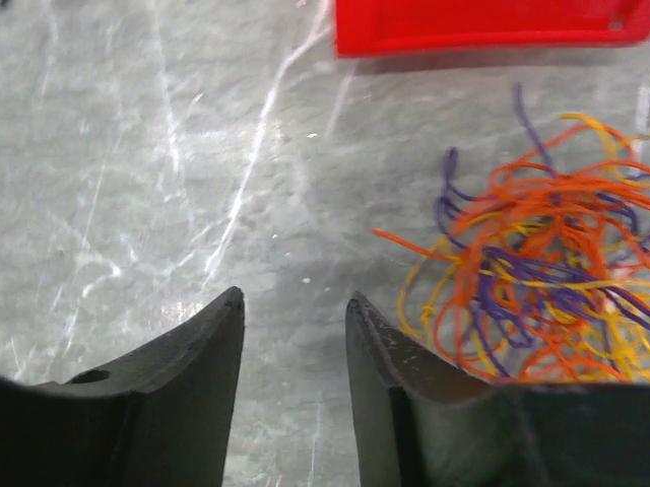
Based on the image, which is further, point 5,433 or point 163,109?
point 163,109

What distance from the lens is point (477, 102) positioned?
20.0 cm

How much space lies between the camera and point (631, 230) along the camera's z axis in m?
0.21

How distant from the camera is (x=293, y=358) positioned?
220 millimetres

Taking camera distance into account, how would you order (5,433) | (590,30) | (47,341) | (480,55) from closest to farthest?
(5,433), (590,30), (480,55), (47,341)

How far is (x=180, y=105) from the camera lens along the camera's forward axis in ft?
0.66

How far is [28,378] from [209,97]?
0.17 m

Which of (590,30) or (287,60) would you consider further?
(287,60)

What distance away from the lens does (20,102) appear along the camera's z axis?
0.20 metres

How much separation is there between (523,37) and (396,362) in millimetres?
142

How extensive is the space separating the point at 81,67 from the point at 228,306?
152 millimetres

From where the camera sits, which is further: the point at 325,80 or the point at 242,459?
the point at 242,459

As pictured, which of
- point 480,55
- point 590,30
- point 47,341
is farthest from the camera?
point 47,341

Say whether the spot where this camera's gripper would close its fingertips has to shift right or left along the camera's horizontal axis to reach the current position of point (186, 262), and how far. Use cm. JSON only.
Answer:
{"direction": "left", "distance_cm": 5.8}

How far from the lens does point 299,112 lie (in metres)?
0.20

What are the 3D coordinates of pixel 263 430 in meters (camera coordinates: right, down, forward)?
(-0.032, 0.098, 0.226)

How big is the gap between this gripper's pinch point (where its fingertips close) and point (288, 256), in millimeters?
64

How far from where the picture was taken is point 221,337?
0.344ft

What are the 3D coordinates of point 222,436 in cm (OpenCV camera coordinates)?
(-2.6, 4.8, 10.8)

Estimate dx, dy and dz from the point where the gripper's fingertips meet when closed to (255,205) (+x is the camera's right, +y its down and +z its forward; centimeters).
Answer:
(-2.3, -3.6, 5.8)

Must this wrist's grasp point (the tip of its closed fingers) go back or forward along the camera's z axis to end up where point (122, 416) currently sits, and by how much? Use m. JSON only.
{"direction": "back", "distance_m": 0.098}

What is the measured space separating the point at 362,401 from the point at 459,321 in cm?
13.5

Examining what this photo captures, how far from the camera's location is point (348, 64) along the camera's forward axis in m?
0.20

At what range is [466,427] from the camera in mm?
41

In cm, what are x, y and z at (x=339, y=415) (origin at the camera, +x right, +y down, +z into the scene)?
(0.7, 8.8, 22.4)

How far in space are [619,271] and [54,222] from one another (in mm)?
273

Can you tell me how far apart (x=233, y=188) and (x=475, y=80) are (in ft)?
0.40
